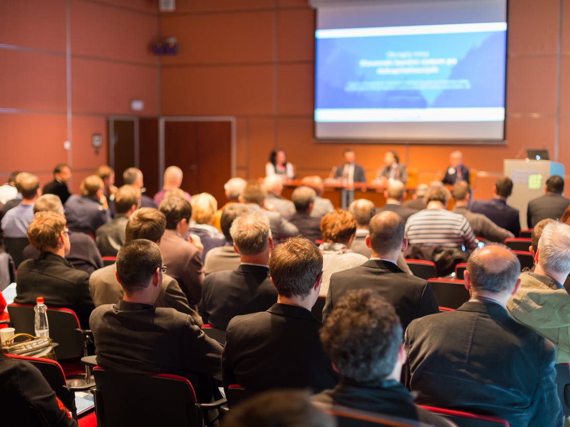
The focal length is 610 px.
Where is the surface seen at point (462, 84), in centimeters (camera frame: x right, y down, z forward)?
(304, -222, 1040)

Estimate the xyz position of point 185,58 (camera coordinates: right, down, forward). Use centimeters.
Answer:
(-203, -318, 1251)

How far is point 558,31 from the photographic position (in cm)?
989

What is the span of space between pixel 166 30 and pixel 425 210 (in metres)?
9.00

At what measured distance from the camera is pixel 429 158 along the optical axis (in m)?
10.9

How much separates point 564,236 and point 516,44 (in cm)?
804

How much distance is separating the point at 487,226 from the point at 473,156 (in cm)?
522

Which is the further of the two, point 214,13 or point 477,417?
point 214,13

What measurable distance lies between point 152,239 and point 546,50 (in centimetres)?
853

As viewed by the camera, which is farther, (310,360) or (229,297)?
(229,297)

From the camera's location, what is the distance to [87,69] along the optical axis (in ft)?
36.3

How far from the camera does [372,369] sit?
5.29ft

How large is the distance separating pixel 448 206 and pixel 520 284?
7.22m

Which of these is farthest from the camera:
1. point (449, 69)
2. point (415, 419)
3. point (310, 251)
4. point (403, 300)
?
point (449, 69)

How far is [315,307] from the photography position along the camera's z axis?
11.8 ft

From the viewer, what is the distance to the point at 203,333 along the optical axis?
8.74 ft

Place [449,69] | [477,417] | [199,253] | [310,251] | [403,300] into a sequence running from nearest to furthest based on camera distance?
[477,417] → [310,251] → [403,300] → [199,253] → [449,69]

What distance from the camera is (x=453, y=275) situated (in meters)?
4.72

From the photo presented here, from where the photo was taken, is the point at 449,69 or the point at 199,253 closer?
the point at 199,253

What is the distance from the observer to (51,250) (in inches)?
145

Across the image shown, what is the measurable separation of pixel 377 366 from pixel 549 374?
101cm

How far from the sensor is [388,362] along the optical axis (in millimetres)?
1623

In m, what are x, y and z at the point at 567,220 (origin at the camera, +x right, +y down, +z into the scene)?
(2.16, 0.06, 4.64)
